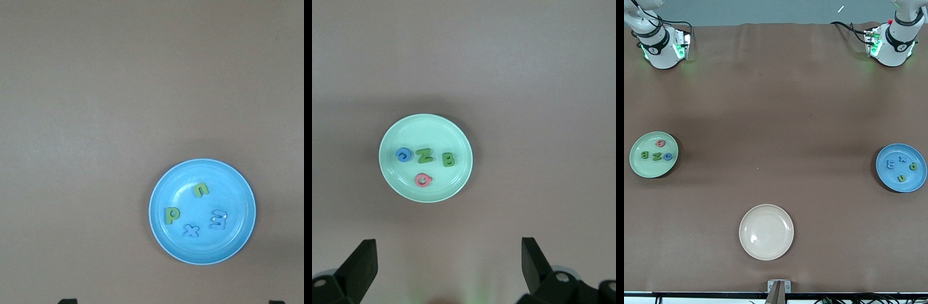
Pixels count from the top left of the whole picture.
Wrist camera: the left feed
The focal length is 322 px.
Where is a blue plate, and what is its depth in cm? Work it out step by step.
Pixel: (236, 190)
Edges: (148, 211), (256, 211)
Apparent span = 256 - 148 = 108 px
Physical span ≈ 20.1 cm
Distance = focal length * physical span / apparent span = 322 * 20.1 / 108 = 59.9 cm
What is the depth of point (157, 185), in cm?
59.1
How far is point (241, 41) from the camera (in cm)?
60.1
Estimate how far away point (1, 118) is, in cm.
59.7
